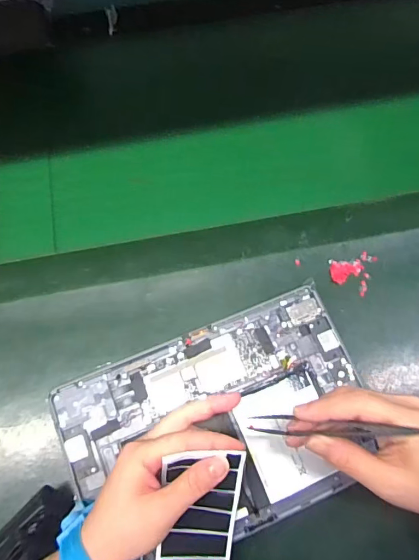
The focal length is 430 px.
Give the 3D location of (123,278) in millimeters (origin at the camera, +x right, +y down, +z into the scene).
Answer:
(-86, -2, 434)

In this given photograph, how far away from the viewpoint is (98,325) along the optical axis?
0.419 metres

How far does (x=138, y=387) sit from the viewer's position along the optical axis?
377mm

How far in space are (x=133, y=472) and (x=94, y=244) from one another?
0.241 m

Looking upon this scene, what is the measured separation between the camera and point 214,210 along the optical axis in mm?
455

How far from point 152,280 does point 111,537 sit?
224 millimetres

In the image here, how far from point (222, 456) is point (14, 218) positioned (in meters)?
0.332

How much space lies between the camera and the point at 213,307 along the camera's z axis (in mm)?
423

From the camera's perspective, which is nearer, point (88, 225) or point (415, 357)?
point (415, 357)

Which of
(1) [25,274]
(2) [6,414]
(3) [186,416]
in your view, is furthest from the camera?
(1) [25,274]

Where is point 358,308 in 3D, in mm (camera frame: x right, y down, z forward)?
(146, 28, 427)

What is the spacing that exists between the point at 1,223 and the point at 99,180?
113 millimetres

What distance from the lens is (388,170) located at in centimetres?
47.0

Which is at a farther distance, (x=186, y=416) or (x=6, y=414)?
(x=6, y=414)

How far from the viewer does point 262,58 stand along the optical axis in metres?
0.620

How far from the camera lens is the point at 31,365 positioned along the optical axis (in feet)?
1.334

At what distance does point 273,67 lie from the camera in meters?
0.626

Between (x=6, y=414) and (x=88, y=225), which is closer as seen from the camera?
(x=6, y=414)

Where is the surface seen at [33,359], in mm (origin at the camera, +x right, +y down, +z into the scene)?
(-165, 75, 407)

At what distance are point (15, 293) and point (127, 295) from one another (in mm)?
112

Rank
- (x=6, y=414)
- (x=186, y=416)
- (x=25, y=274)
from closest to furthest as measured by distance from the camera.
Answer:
(x=186, y=416)
(x=6, y=414)
(x=25, y=274)

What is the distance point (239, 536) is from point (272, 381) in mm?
124

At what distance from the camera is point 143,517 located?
0.917ft
